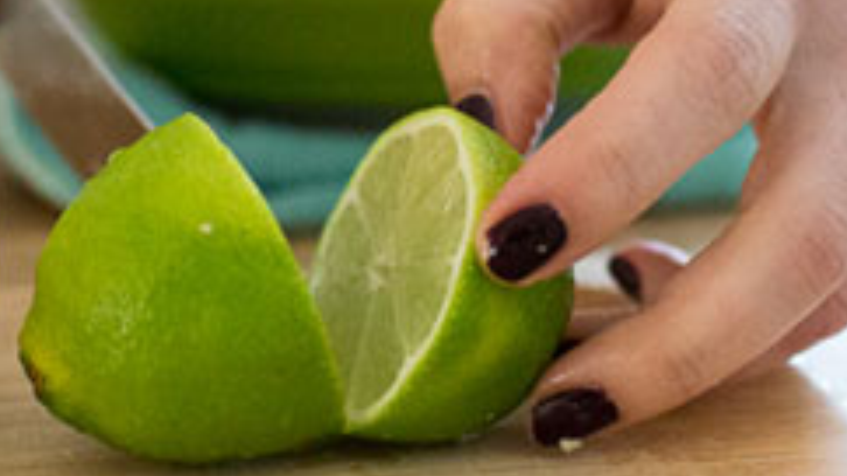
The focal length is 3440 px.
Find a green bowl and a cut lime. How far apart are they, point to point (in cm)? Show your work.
Green bowl: pixel (285, 26), depth ≈ 79.5 cm
Cut lime: pixel (180, 313), depth ≈ 59.6 cm
Difference across the image ≈ 5.4 cm
Depth difference = 79.5 − 59.6 = 19.9 cm
Total distance = √(difference across the image² + depth difference²) = √(5.4² + 19.9²) = 20.6 cm
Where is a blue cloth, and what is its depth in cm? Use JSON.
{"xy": [281, 152], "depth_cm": 79.5}
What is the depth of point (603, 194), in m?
0.610
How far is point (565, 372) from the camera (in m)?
0.617
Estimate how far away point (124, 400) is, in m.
0.601
